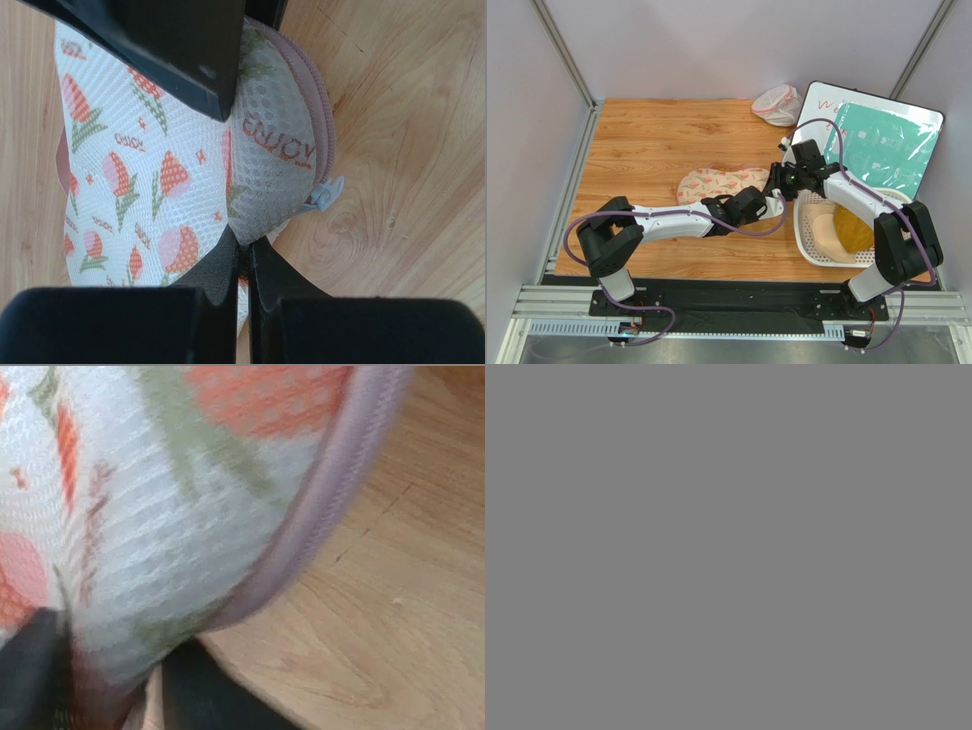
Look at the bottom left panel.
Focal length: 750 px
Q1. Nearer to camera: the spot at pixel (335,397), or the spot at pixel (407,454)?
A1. spot at pixel (335,397)

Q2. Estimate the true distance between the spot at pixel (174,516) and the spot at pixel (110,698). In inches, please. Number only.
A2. 1.5

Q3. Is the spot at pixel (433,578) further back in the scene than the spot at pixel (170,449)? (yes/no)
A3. Yes

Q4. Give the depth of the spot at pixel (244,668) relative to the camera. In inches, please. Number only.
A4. 9.8

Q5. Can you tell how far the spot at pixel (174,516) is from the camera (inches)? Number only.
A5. 4.2

